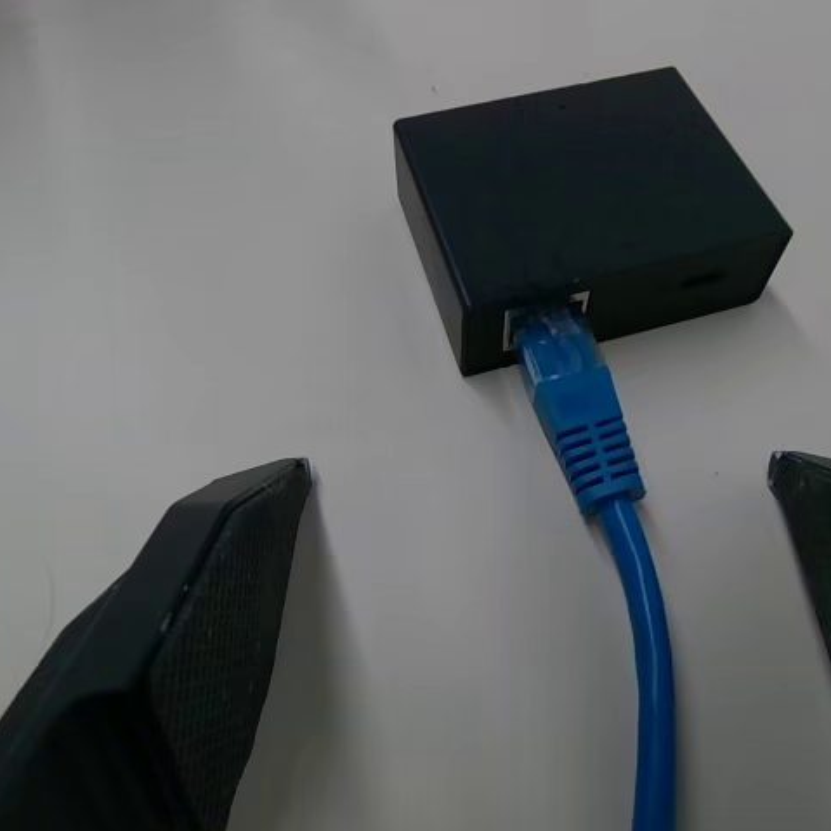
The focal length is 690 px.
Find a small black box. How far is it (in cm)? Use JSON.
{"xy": [604, 198], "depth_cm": 10.9}
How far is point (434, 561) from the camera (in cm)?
10.0
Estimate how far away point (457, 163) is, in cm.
11.2
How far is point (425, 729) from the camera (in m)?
0.089
